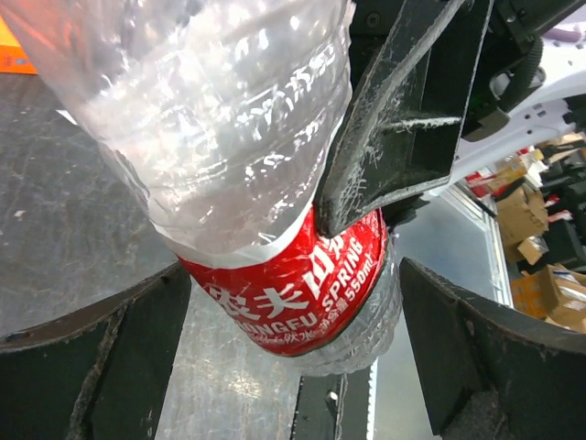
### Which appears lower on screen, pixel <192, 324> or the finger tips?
pixel <192, 324>

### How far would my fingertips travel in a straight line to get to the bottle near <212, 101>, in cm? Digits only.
9.8

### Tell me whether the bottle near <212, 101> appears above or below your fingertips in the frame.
above

